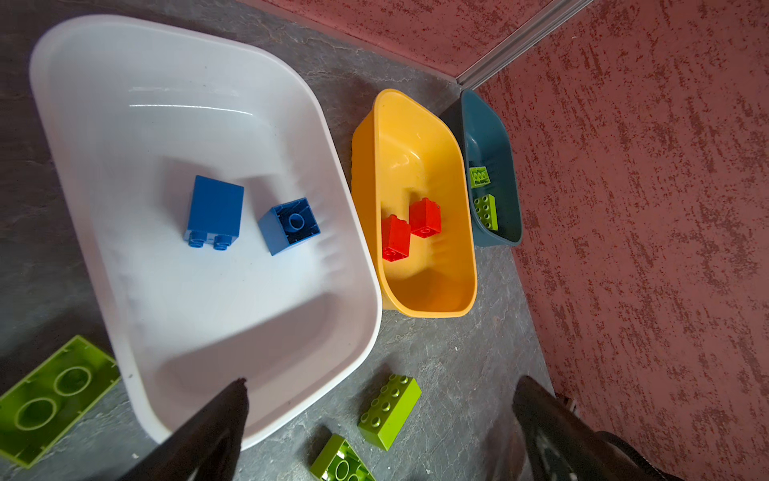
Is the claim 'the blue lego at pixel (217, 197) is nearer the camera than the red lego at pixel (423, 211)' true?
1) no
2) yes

2)

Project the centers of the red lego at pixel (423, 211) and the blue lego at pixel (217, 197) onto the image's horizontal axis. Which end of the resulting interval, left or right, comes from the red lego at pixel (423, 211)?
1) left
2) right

2)

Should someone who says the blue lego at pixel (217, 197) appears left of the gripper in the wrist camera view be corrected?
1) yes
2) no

2)

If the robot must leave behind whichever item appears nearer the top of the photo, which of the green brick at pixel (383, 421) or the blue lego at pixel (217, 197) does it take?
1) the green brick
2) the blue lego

1)

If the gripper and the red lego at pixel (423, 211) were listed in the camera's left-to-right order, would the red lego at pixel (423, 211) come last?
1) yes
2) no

1)

